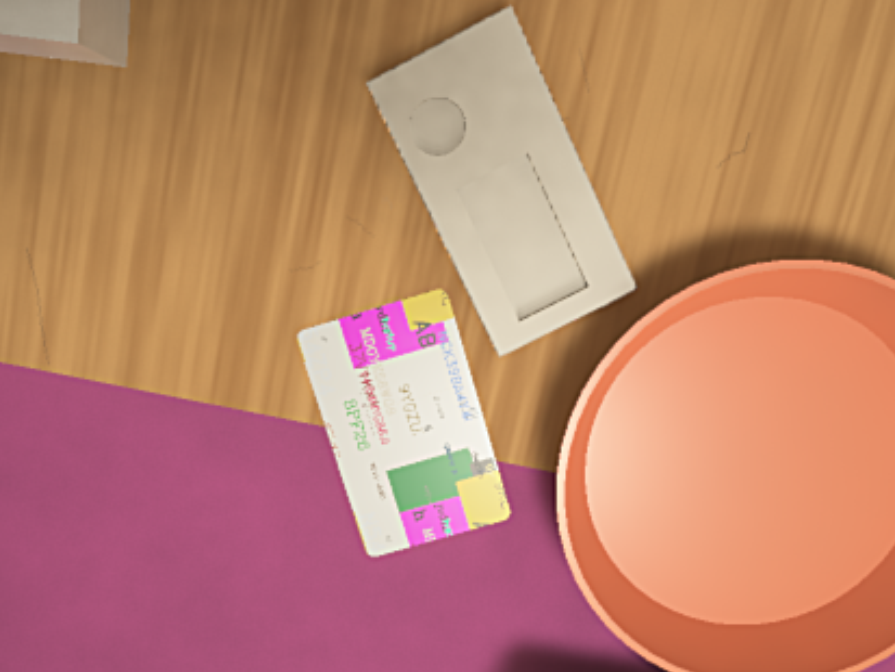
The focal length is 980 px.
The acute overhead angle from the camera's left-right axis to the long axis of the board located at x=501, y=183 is 64°.
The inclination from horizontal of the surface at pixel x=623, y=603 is 65°.
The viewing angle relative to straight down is 8°.
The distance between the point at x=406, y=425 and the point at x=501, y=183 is 3 inches.
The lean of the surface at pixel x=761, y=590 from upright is 90°.
